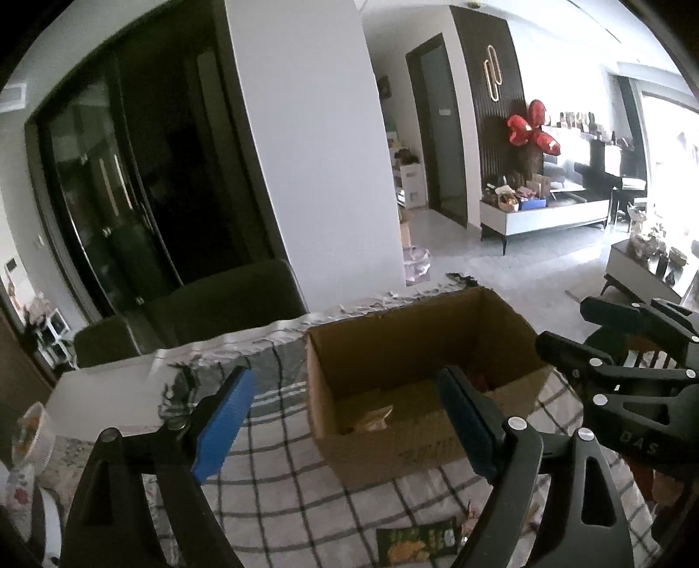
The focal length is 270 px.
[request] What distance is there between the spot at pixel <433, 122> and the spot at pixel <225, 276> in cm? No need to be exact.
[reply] 309 centimetres.
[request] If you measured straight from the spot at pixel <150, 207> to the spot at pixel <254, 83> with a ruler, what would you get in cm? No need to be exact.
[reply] 85 centimetres.
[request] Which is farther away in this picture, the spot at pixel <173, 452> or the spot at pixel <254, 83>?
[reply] The spot at pixel <254, 83>.
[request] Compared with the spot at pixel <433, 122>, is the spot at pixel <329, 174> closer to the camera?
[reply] Yes.
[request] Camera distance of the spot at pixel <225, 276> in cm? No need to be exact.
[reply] 62 centimetres.
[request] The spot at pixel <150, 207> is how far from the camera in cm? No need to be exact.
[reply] 113 centimetres.
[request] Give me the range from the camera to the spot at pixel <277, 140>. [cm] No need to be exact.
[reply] 101 centimetres.
